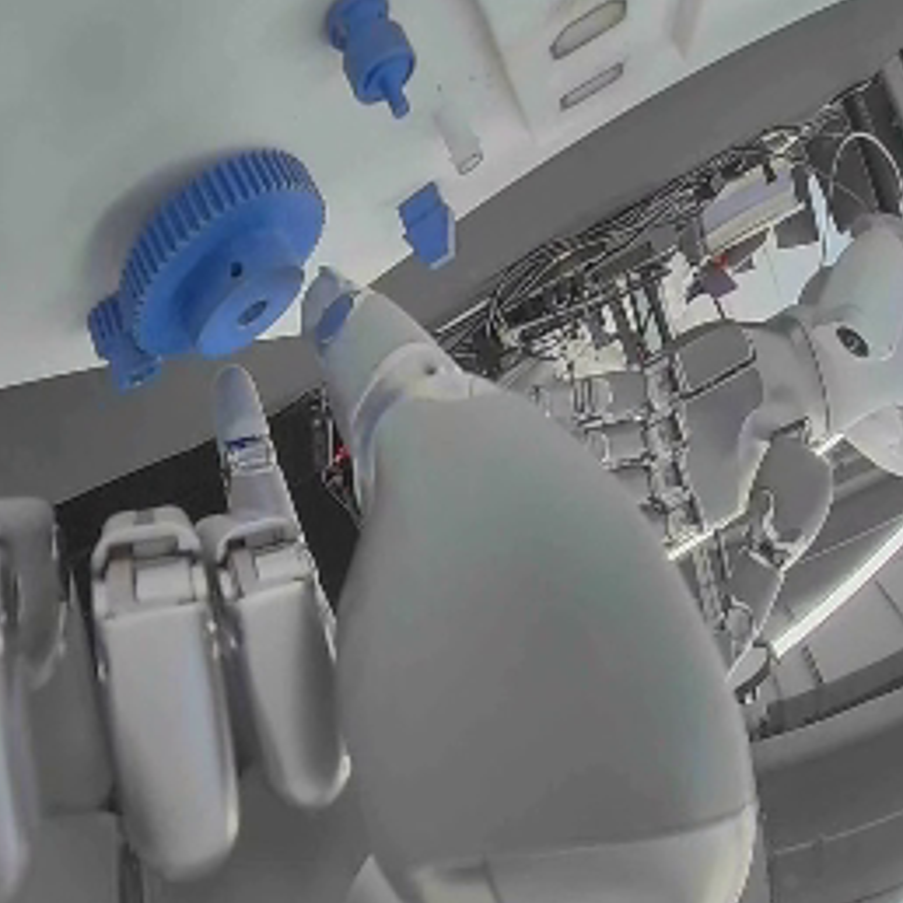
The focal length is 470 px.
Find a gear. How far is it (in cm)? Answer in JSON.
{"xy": [208, 253], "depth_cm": 10.8}
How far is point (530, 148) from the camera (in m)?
0.19
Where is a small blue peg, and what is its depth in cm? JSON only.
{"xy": [369, 50], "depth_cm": 7.6}
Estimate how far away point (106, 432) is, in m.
0.26
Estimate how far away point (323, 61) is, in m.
0.09
